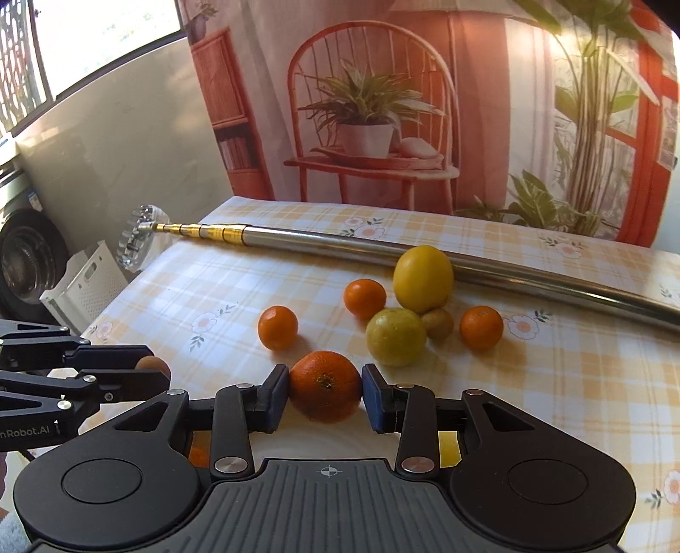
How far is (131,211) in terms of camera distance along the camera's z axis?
114.1 centimetres

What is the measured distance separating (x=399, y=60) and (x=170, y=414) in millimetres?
695

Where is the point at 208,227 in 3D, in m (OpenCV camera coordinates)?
(-0.181, -0.107, 0.460)

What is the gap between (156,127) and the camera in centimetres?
97.7

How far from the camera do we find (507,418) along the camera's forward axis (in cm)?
7.2

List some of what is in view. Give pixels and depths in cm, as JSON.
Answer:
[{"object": "plate", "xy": [322, 440], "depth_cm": 20.4}, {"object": "small brown fruit", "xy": [437, 323], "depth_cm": 24.9}, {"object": "orange", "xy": [324, 386], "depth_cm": 12.8}, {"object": "white crate", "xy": [89, 281], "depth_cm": 92.1}, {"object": "green-yellow fruit", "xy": [396, 337], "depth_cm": 22.7}, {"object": "big yellow fruit", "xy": [423, 279], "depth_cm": 25.5}]

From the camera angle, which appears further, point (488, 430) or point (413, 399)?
point (413, 399)

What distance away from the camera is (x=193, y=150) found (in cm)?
106.9

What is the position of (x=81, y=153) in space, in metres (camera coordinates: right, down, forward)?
(-1.021, -0.602, 0.932)

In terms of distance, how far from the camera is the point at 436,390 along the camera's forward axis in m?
0.225

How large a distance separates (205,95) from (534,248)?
95.0 centimetres

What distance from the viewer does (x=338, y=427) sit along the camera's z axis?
0.675 ft

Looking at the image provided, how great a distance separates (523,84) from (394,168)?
1.197ft

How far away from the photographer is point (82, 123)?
856 mm

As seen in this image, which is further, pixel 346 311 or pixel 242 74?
pixel 242 74

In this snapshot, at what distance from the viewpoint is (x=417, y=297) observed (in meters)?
0.259

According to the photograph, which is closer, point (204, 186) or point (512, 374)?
point (512, 374)

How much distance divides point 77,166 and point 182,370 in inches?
51.07
